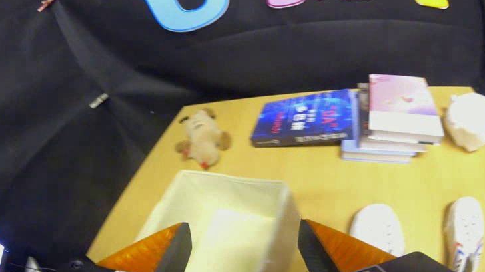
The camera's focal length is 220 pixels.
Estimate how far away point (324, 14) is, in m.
0.561
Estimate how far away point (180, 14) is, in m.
0.649
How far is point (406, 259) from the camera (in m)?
0.063
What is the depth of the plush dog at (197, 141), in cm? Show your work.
Actual size ~ 14.3 cm
Edges: (181, 154), (219, 127)
Size in the image = sqrt((219 - 181)**2 + (154 - 127)**2) = 47 px
Distance = focal length * actual size / size in the image = 220 * 14.3 / 47 = 66.9 cm
